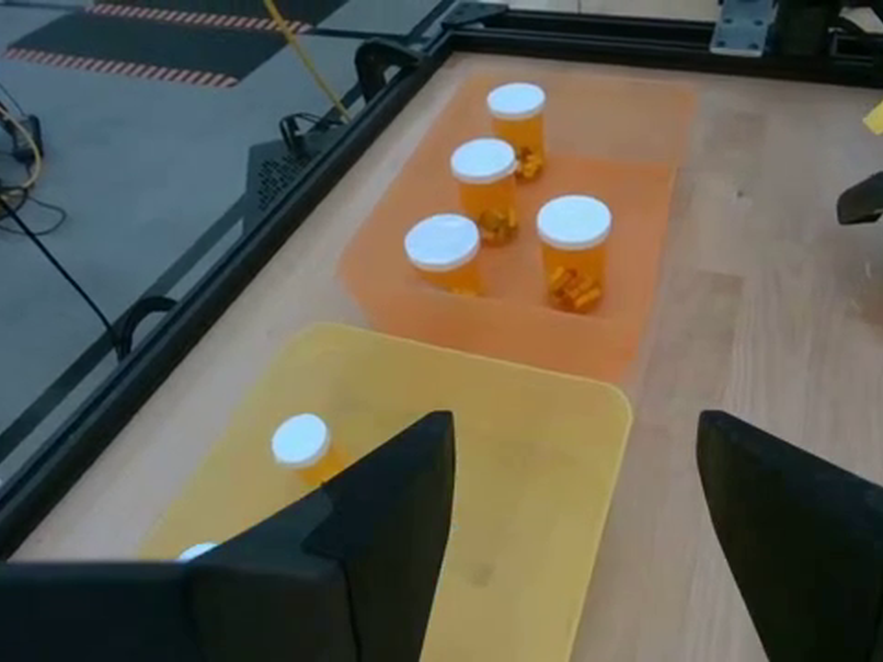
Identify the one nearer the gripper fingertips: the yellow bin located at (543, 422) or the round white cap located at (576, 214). the yellow bin
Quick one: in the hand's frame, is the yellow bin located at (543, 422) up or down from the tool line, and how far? 4.0 inches down
